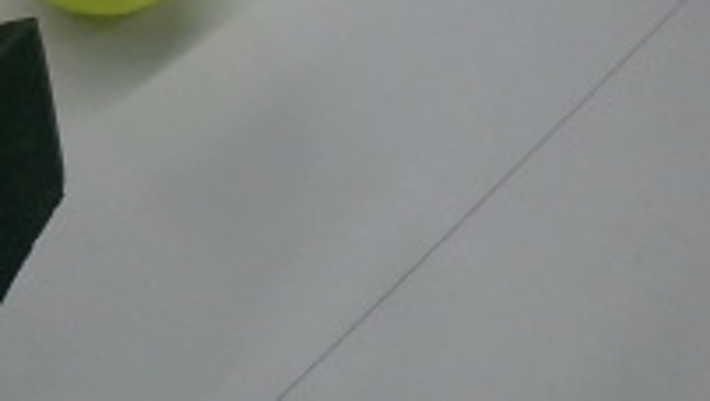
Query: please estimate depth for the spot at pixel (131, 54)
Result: 241 millimetres.
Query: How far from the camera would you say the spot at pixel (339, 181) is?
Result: 236 millimetres.
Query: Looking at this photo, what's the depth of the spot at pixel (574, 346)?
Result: 229 millimetres.
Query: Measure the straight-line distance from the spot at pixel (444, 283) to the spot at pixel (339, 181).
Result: 44 millimetres.
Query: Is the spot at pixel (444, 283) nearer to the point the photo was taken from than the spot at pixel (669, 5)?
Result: Yes.
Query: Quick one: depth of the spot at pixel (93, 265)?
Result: 211 millimetres.
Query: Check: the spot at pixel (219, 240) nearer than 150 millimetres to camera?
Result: No.
